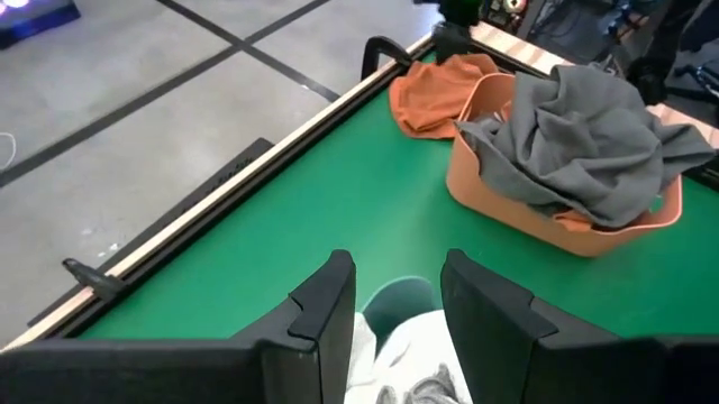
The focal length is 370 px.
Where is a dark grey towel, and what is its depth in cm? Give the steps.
Location: (582, 155)
Edge pixels: (526, 75), (638, 215)
Size in pixels = √((638 − 526)² + (215 − 75)²) = 179 px
True size ≈ 22.1 cm
Distance = focal length × true size / size in pixels = 370 × 22.1 / 179 = 45.7 cm
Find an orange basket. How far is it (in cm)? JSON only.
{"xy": [588, 242], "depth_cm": 48.0}
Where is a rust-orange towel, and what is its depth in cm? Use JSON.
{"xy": [430, 93], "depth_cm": 67.3}
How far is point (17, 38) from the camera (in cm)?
202.2
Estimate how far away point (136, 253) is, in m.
0.440
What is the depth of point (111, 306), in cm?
41.1
